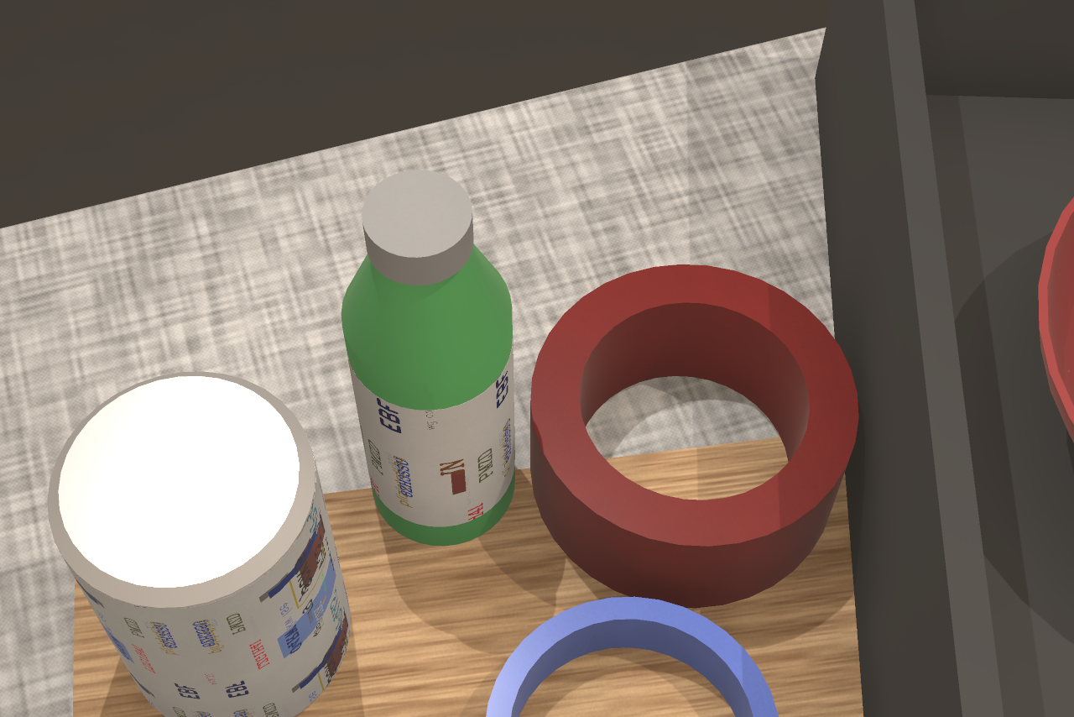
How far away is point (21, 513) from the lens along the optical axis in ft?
1.828

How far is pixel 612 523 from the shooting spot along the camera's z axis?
0.500 meters

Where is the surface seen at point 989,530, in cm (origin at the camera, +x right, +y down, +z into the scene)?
(15.7, 5.9, 54.9)

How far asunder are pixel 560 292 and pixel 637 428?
66 mm

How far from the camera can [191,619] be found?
16.87 inches

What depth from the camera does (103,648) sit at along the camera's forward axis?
528 millimetres

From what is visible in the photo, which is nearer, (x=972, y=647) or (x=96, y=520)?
(x=972, y=647)

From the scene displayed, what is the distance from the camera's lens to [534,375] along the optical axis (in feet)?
1.735

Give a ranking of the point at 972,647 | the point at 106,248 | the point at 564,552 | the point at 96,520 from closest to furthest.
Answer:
the point at 972,647 < the point at 96,520 < the point at 564,552 < the point at 106,248

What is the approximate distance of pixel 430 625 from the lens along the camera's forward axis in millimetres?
532

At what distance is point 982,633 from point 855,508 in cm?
14.0

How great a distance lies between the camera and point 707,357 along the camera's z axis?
57.2cm

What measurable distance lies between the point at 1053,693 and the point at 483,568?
0.192 metres

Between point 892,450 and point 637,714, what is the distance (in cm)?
12.0

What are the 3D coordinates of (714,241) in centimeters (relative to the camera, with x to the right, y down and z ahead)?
(7.0, -4.6, 62.1)

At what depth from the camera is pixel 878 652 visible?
0.495 meters

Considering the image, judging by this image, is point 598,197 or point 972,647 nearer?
point 972,647

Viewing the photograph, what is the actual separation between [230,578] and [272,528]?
0.057 ft

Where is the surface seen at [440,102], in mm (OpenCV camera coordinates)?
(-102, -271, 1680)

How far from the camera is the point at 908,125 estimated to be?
0.493 metres

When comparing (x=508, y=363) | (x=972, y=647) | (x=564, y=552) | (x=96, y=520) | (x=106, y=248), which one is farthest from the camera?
(x=106, y=248)

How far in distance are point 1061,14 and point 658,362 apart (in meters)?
0.212

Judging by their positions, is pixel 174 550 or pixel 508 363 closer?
pixel 174 550
